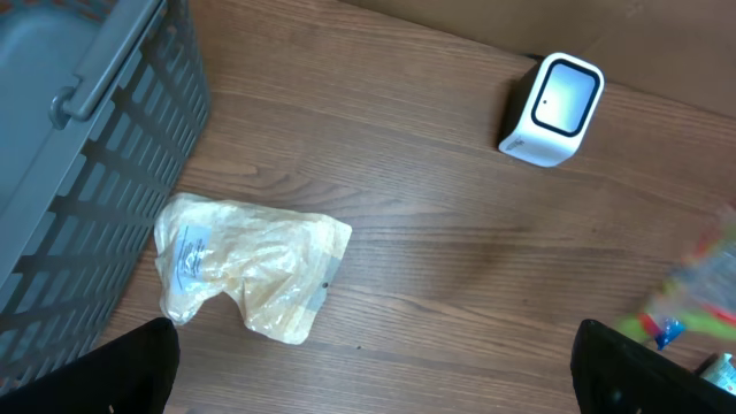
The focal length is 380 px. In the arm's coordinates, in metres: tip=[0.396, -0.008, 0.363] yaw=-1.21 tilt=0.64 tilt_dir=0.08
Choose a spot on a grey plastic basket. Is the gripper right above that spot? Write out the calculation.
Grey plastic basket: pixel (104, 63)
Going straight down, the gripper lands at: (305, 281)
Offset right in the image ≈ -0.116 m
Offset up in the image ≈ 0.117 m
Image right, in the arm's axes = (cos(yaw), sin(yaw)) = (cos(-1.21), sin(-1.21)) = (0.353, -0.936)
Image up, in the arm's axes = (-sin(yaw), cos(yaw)) = (0.936, 0.353)
Move = offset right × image right + offset up × image up = -0.116 × (0.353, -0.936) + 0.117 × (0.936, 0.353) = (0.069, 0.150) m
Target = tip + move = (0.396, -0.008) + (0.069, 0.150) = (0.465, 0.142) m
Distance to move = √(0.069² + 0.150²) = 0.165 m
Lined up (within 0.02 m)? 0.165 ≥ 0.02, so no
